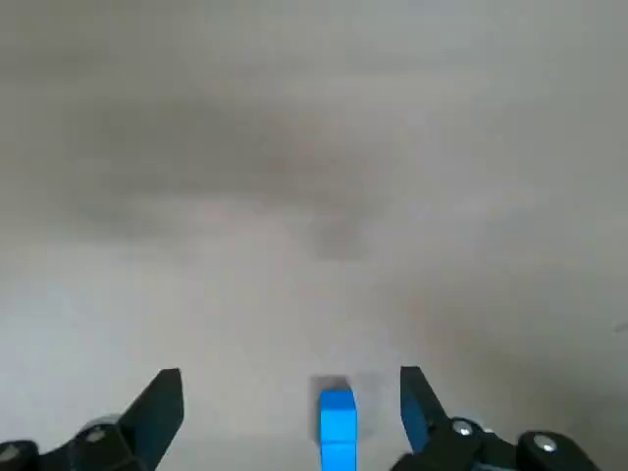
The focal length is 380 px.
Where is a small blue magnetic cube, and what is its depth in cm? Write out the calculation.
Pixel: (339, 414)
Edges: (320, 417), (356, 417)
Apparent span = 356 − 320 = 36 px
Physical span ≈ 2.0 cm
Distance = focal length × physical span / apparent span = 380 × 2.0 / 36 = 21.1 cm
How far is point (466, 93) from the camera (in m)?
0.202
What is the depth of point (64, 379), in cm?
22.1
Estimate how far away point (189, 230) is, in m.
0.209
